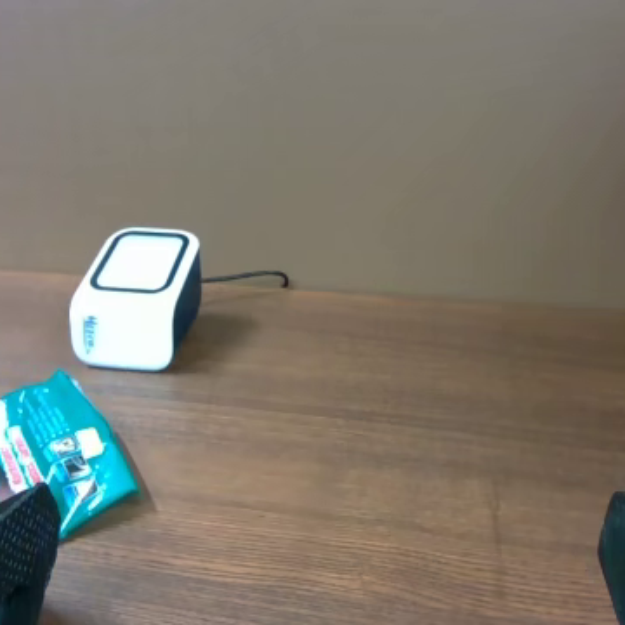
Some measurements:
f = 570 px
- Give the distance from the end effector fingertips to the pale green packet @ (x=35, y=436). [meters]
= 0.330
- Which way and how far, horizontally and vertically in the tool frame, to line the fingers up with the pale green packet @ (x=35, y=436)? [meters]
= 0.191 to the left / 0.153 down
